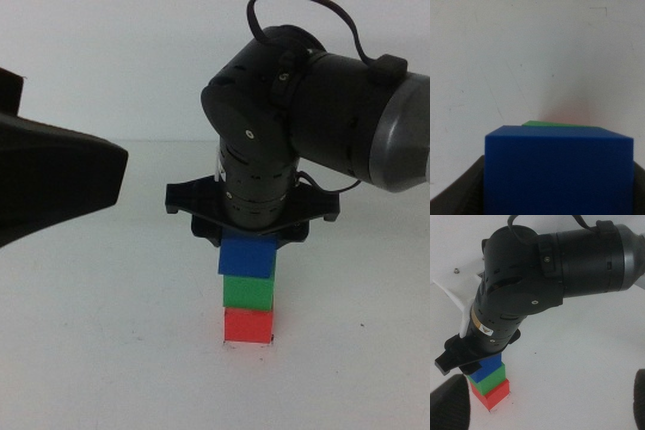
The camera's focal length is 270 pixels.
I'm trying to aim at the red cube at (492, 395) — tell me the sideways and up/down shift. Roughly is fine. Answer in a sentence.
Lining the jaws up with the red cube at (492, 395) requires a translation of 90 mm left and 219 mm down.
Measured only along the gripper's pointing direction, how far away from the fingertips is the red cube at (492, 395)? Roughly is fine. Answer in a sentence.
To be level with the red cube at (492, 395), the gripper must still advance 291 mm.
